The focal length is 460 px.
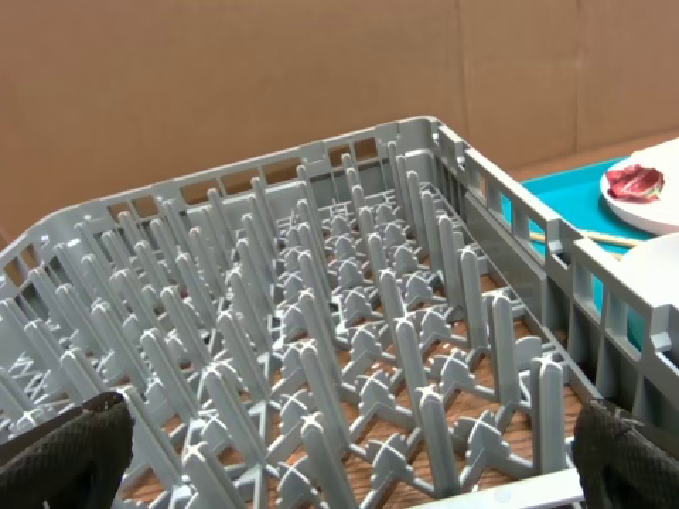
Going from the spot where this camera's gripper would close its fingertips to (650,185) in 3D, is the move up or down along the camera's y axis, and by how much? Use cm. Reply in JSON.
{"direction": "up", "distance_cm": 10.1}

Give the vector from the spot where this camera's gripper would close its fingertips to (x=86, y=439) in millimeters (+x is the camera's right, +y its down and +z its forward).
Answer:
(-46, -2, -14)

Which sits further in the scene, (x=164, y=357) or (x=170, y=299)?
(x=170, y=299)

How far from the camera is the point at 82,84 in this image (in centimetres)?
54.7

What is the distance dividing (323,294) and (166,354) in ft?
0.44

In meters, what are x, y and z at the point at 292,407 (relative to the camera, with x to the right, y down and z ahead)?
(-0.030, 0.098, 0.295)

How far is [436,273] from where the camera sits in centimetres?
41.3

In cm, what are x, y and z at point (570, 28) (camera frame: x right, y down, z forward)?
(27.4, -26.7, 53.2)

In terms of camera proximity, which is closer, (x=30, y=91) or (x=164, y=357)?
(x=164, y=357)

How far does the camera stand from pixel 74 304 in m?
0.45

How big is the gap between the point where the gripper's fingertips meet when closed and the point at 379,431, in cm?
22.0

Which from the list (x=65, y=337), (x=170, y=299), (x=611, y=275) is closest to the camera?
(x=611, y=275)

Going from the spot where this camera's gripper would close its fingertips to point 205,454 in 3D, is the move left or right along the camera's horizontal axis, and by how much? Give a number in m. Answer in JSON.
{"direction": "left", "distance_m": 0.062}

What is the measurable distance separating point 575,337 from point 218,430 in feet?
0.78

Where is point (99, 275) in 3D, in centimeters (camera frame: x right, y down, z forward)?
(-26.4, 2.3, 51.3)

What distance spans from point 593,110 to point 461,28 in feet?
0.69

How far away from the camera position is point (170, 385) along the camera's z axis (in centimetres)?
31.5

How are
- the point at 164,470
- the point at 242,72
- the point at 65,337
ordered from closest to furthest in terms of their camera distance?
the point at 164,470
the point at 65,337
the point at 242,72

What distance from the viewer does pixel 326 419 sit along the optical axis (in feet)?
0.89

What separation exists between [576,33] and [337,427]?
0.53 meters

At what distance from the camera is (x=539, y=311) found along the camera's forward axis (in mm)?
319

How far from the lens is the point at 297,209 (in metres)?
0.57

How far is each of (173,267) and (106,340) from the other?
17.1 cm

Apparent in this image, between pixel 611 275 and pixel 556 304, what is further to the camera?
pixel 556 304

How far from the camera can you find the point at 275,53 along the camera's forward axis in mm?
531

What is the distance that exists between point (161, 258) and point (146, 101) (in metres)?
0.19

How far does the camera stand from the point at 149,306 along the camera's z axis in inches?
17.52
